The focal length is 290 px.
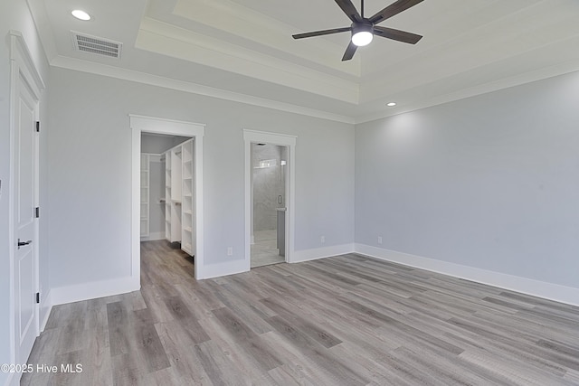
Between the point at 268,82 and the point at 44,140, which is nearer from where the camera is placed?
the point at 44,140

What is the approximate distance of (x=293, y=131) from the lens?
5312mm

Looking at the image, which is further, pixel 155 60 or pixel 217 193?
pixel 217 193

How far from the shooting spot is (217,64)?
3.66m

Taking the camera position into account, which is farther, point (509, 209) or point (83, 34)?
point (509, 209)

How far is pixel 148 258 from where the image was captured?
562 cm

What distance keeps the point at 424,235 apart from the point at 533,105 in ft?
7.82

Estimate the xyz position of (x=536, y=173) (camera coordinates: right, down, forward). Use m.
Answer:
(3.21, -0.26, 3.76)

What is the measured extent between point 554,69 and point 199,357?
5.06m

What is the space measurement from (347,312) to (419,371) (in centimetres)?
110

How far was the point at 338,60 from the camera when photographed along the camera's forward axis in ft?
14.6

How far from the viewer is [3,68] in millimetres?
1663

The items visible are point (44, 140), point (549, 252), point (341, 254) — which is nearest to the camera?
point (44, 140)

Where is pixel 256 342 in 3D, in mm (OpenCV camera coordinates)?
(-297, 1341, 2588)

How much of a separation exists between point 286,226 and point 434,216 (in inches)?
101

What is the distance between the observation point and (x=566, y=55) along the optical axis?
327 cm

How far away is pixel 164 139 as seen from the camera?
7.83 m

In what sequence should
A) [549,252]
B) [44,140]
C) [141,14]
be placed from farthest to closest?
1. [549,252]
2. [44,140]
3. [141,14]

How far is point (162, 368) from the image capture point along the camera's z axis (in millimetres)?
2189

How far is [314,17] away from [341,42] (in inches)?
30.9

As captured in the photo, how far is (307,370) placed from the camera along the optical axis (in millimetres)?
2186

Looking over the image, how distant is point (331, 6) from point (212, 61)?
5.13 feet

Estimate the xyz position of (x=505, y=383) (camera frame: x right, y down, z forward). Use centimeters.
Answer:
(153, 135, 204)
